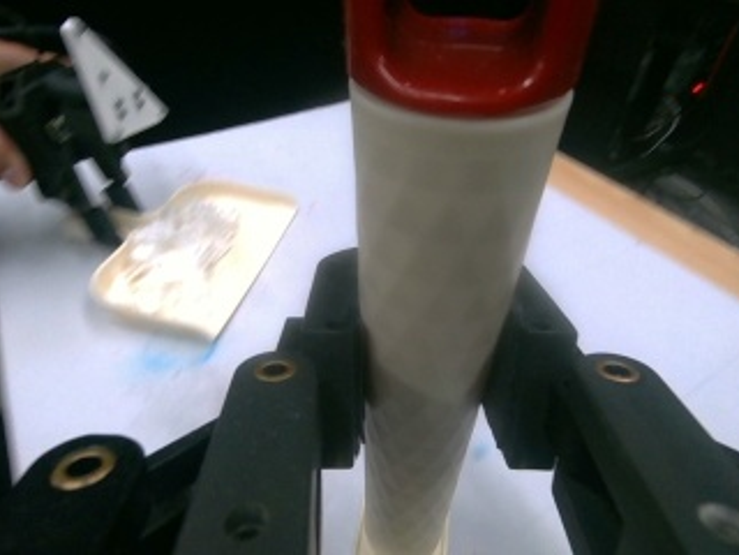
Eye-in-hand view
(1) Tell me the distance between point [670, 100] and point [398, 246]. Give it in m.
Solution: Looks like 2.006 m.
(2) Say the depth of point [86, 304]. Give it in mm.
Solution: About 372 mm.
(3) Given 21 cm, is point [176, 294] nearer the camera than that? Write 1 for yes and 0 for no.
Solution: 0
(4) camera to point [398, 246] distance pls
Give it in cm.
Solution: 6.8 cm from the camera.
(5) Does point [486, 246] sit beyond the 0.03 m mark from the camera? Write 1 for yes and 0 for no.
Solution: 1
